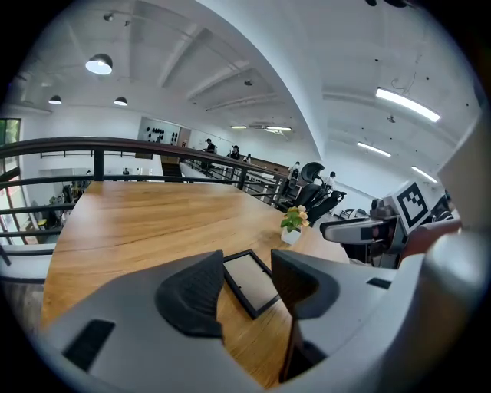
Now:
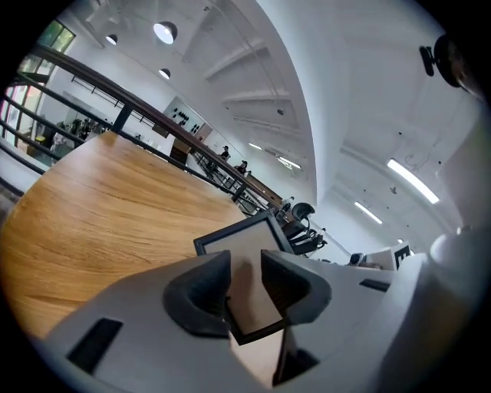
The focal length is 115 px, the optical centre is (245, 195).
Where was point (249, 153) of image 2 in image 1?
[236, 136]
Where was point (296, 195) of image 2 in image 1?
[299, 158]
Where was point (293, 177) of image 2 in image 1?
[288, 141]
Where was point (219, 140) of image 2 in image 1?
[202, 136]
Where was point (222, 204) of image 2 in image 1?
[231, 197]
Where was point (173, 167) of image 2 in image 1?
[169, 185]
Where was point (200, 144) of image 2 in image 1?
[186, 150]
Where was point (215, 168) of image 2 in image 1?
[210, 165]
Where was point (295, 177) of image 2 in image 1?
[290, 141]
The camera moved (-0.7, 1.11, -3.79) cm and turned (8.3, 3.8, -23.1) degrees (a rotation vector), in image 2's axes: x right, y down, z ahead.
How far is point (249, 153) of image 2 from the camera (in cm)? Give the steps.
In image 1: (236, 136)
Lens distortion: small
Without the rotation = (236, 136) rotated by (-8.3, -3.8, 23.1) degrees = (249, 155)
Disparity in y = 155 − 153 = 2 px, too small to triangulate
Depth ≈ 565.8 cm
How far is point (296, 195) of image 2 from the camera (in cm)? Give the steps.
In image 1: (299, 158)
Lens distortion: small
Without the rotation = (299, 158) rotated by (-8.3, -3.8, 23.1) degrees = (295, 197)
Disparity in y = 197 − 195 = 2 px, too small to triangulate
Depth ≈ 507.5 cm
